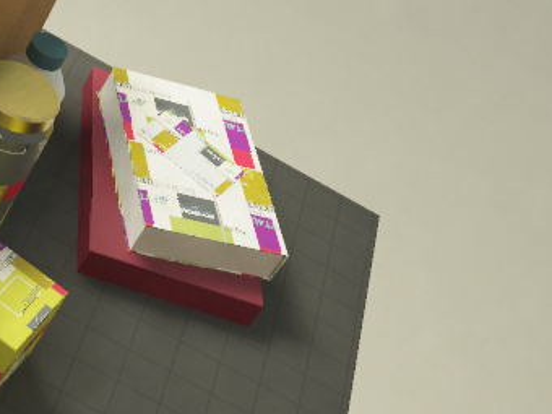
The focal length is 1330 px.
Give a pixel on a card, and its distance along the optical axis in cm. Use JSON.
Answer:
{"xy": [192, 153], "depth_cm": 111.0}

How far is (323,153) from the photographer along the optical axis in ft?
8.285

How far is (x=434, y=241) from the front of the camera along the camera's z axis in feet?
8.217

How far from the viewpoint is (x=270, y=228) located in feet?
3.588

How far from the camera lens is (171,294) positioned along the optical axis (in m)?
1.054

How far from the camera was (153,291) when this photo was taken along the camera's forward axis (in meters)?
1.050

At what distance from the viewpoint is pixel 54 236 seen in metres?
1.044
